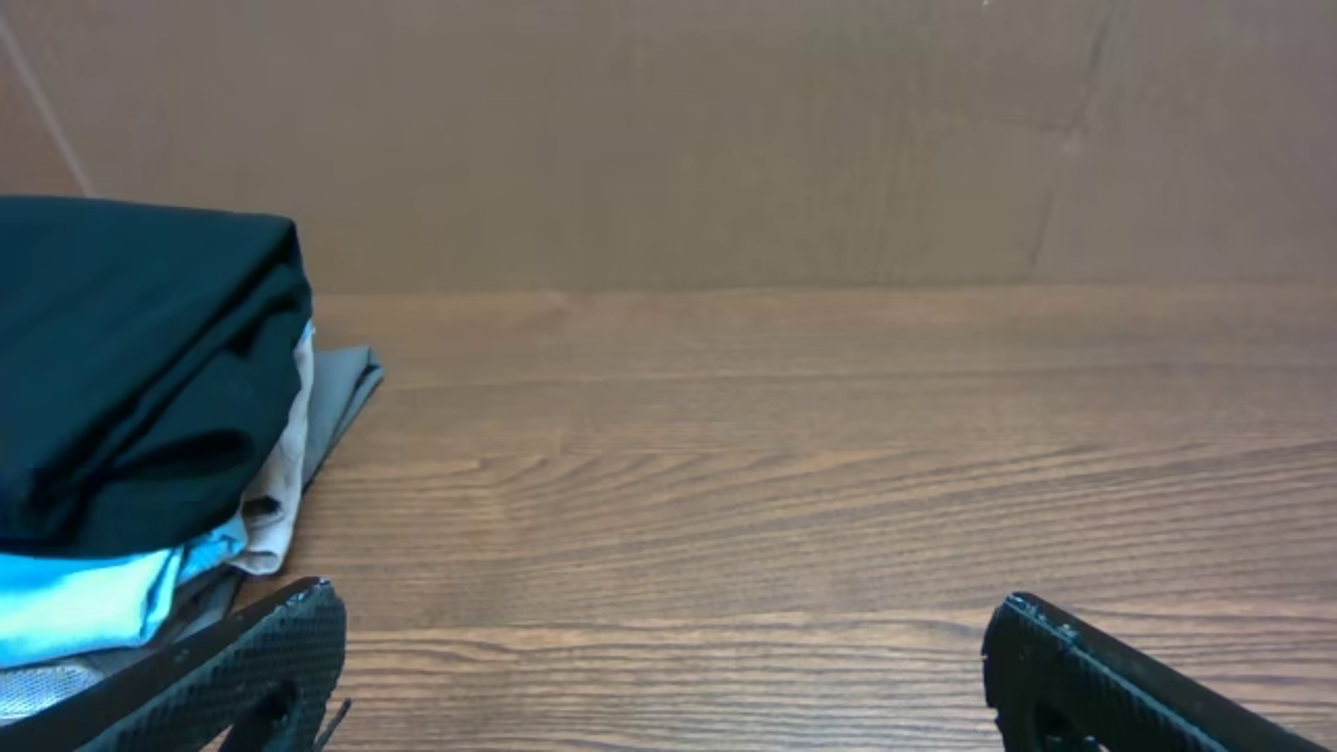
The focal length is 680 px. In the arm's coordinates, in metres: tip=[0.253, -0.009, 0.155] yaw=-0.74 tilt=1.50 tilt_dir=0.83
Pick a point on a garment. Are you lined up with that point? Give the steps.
Garment: pixel (80, 604)
Going straight down, the gripper lands: below the picture
Error right in the picture ≈ -0.215 m
Error up in the picture ≈ 0.106 m
Picture right, in the arm's axes = (cos(yaw), sin(yaw)) = (cos(-0.74), sin(-0.74)) = (0.738, -0.674)
Picture up, in the arm's axes = (-sin(yaw), cos(yaw)) = (0.674, 0.738)
Move = error right · picture right + error up · picture up = -0.215 · (0.738, -0.674) + 0.106 · (0.674, 0.738) = (-0.087, 0.223) m
Goal = tip + move = (0.253, -0.009) + (-0.087, 0.223) = (0.166, 0.214) m
Length of the move = √((-0.087)² + 0.223²) = 0.239 m
Lined up (within 0.02 m)? 0.239 ≥ 0.02, so no
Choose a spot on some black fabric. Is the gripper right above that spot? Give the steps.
Black fabric: pixel (155, 293)
Going straight down, the gripper lands: below the picture
Error right in the picture ≈ -0.239 m
Error up in the picture ≈ 0.225 m
Picture right, in the arm's axes = (cos(yaw), sin(yaw)) = (cos(-0.74), sin(-0.74)) = (0.738, -0.674)
Picture up, in the arm's axes = (-sin(yaw), cos(yaw)) = (0.674, 0.738)
Move = error right · picture right + error up · picture up = -0.239 · (0.738, -0.674) + 0.225 · (0.674, 0.738) = (-0.025, 0.327) m
Goal = tip + move = (0.253, -0.009) + (-0.025, 0.327) = (0.228, 0.318) m
Length of the move = √((-0.025)² + 0.327²) = 0.328 m
Lined up (within 0.02 m)? 0.328 ≥ 0.02, so no
